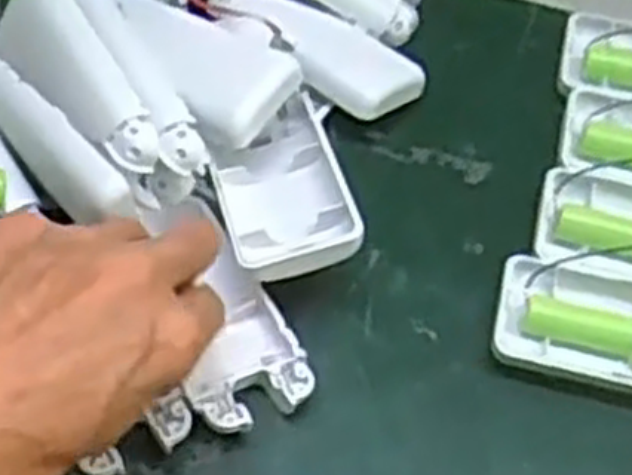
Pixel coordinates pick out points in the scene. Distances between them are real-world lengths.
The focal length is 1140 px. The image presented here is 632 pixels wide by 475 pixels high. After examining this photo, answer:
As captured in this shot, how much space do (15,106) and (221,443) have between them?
0.461 ft

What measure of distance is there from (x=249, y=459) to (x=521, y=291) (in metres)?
0.118

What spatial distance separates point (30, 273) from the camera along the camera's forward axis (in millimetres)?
311

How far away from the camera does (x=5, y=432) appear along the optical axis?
284 millimetres

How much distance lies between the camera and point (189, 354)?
320 mm

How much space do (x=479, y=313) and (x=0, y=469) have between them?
0.667 ft

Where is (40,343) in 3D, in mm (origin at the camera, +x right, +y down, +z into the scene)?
(-74, 28, 298)

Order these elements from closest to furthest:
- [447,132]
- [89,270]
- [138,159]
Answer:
[89,270] < [138,159] < [447,132]

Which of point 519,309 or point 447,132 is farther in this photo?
point 447,132

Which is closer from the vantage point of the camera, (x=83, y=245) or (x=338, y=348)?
(x=83, y=245)

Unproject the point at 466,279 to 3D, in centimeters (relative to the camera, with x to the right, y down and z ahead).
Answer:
(5.7, 1.6, 44.0)

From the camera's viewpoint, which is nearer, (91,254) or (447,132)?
(91,254)

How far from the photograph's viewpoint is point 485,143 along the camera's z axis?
47.8 cm

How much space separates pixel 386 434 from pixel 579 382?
0.231 feet

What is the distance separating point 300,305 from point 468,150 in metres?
0.103

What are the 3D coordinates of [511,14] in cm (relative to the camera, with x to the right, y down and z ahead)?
(8.5, -9.8, 51.8)

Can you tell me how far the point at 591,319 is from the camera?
420mm

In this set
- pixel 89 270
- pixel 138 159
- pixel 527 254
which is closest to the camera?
pixel 89 270

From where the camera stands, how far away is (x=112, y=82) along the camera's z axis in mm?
395

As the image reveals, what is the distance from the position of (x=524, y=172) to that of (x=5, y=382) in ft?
0.807

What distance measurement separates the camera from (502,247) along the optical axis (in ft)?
1.462

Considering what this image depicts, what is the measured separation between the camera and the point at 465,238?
453mm

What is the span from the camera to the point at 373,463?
39.0 centimetres
